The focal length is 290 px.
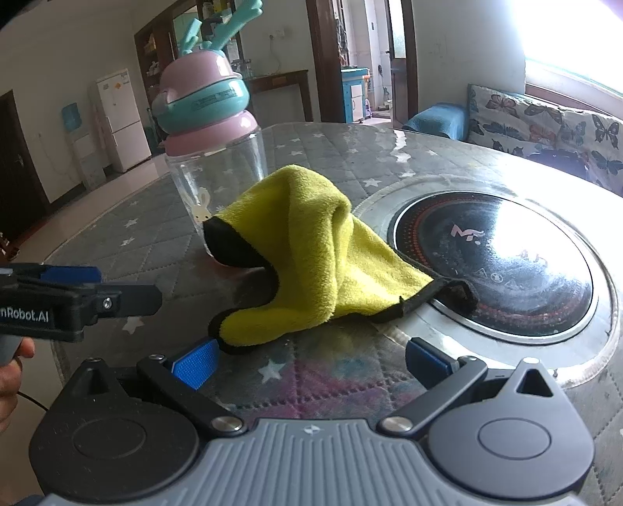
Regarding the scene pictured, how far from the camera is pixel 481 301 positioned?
225 millimetres

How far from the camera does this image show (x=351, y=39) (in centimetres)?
316.9

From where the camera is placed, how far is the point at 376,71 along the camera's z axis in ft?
11.48

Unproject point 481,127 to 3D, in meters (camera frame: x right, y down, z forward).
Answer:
(1.096, -0.947, 1.470)

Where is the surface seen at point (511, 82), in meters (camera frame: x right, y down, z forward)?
(1.399, -1.342, 1.341)

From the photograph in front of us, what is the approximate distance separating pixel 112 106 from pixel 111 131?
14.22 inches

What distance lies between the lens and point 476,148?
1.710ft

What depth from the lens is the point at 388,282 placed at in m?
0.25

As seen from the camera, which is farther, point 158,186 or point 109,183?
point 109,183

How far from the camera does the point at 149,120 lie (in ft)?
12.34

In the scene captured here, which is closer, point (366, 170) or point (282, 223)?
point (282, 223)

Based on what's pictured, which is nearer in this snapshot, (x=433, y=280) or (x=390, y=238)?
(x=433, y=280)

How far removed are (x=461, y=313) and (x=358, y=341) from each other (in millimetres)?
92

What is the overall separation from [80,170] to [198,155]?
4783mm

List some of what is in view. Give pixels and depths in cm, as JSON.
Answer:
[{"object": "yellow cloth", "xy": [312, 257], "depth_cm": 17.8}]

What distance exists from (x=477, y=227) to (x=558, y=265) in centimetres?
11.3

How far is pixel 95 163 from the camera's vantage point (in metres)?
3.29

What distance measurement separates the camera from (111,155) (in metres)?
3.32
